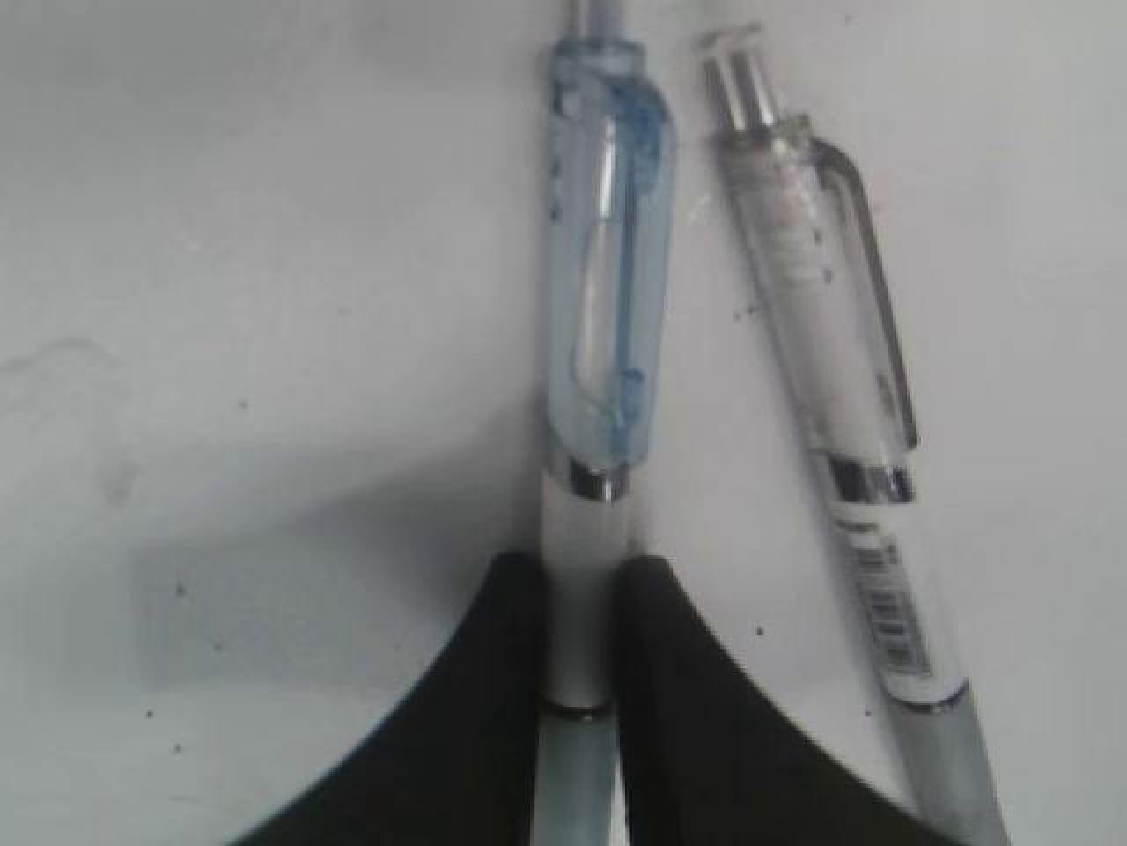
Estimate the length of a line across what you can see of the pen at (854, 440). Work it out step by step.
Physical size ~ 1.4 cm
Opposite edges: (810, 454), (914, 422)
Size in pixels = sqrt((914 - 810)**2 + (454 - 422)**2) = 109 px
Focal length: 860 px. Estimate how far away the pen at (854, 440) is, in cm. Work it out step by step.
Distance from the camera = focal length * physical size / size in pixels = 860 * 1.4 / 109 = 11.0 cm
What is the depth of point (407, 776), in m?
0.070
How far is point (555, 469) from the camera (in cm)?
10.9
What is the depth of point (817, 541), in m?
0.122
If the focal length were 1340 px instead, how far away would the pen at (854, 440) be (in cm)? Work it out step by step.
Distance from the camera = focal length * physical size / size in pixels = 1340 * 1.4 / 109 = 17.2 cm
